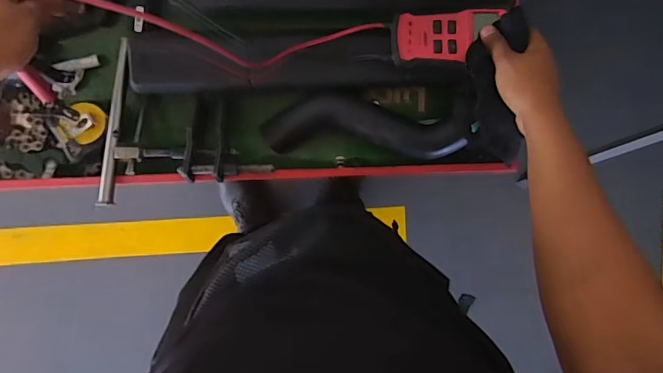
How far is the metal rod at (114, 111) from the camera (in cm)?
56.5
